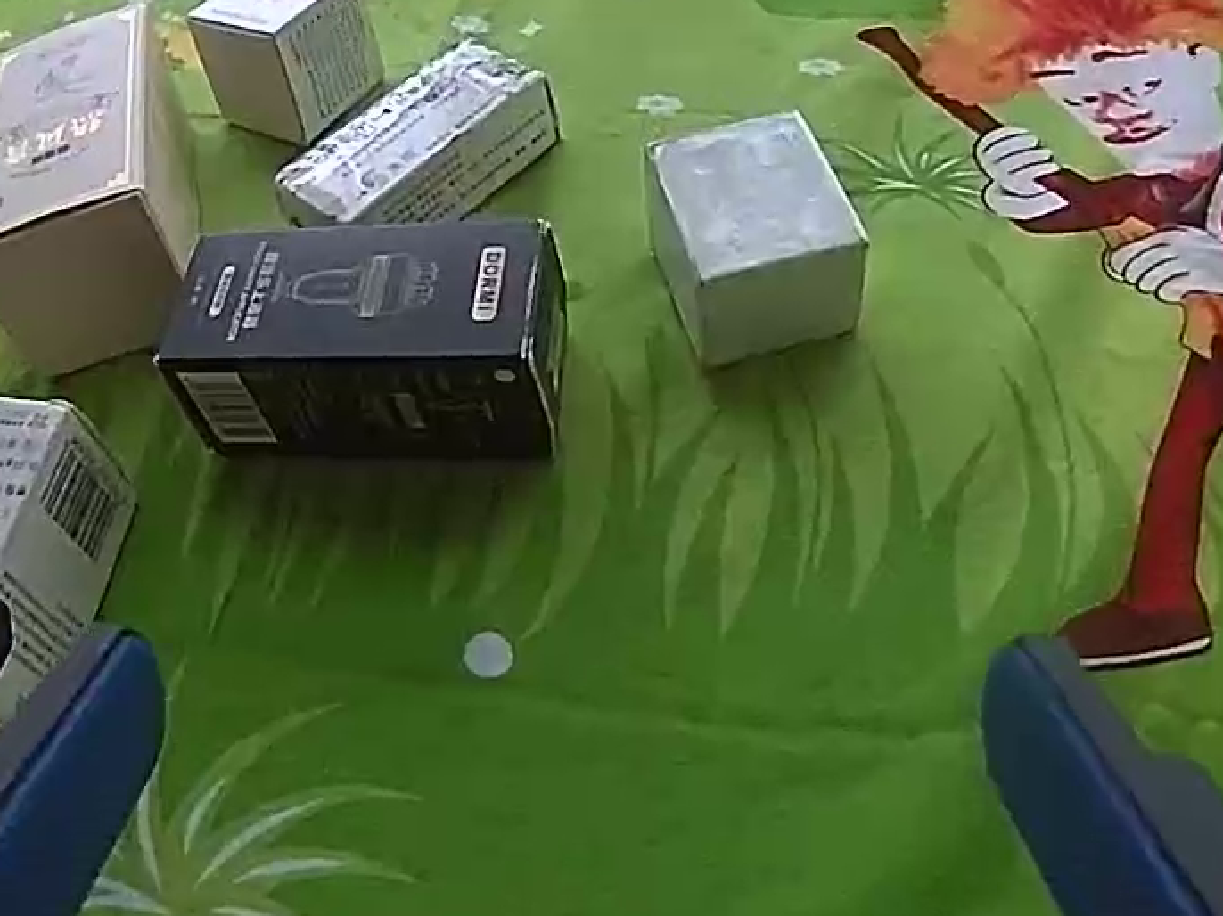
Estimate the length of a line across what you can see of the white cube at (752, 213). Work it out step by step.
Physical size ≈ 5.3 cm
Opposite edges: (730, 125), (786, 345)
Size in the image = sqrt((786 - 730)^2 + (345 - 125)^2) = 227 px
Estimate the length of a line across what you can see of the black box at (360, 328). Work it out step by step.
Physical size ≈ 5.1 cm
Opposite edges: (360, 225), (360, 455)
Size in the image = 455 - 225 = 230 px
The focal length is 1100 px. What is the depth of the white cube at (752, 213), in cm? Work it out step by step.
Distance from the camera = focal length * physical size / size in the image = 1100 * 5.3 / 227 = 25.7 cm
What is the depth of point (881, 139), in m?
0.300
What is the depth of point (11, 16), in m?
0.410
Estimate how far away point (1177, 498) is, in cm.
21.7
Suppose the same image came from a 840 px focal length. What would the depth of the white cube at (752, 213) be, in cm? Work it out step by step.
Distance from the camera = focal length * physical size / size in the image = 840 * 5.3 / 227 = 19.6 cm
